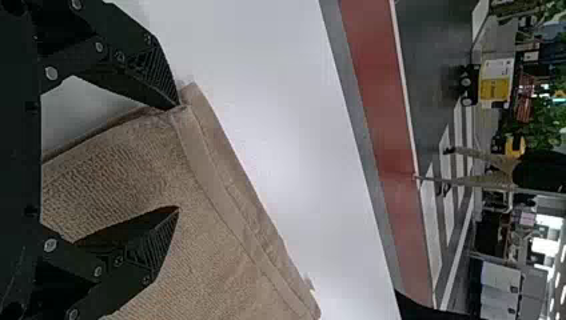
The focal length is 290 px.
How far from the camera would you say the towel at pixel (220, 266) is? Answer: ~246 mm
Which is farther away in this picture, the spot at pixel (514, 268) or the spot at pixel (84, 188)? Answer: The spot at pixel (514, 268)
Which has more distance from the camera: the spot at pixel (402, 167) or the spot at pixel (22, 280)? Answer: The spot at pixel (402, 167)
